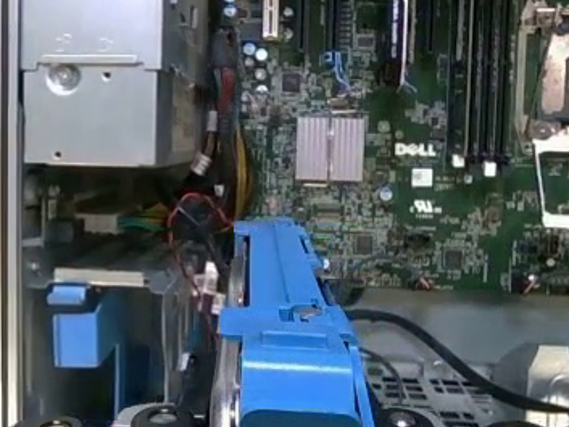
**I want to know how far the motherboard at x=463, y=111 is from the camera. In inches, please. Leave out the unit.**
16.8

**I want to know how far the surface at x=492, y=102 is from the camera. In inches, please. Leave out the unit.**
16.9

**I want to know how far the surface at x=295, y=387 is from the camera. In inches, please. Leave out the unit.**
4.0

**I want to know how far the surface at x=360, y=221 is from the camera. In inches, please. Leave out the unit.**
17.3

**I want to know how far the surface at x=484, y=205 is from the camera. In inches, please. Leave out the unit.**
17.3

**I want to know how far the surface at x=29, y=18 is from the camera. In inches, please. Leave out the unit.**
11.0

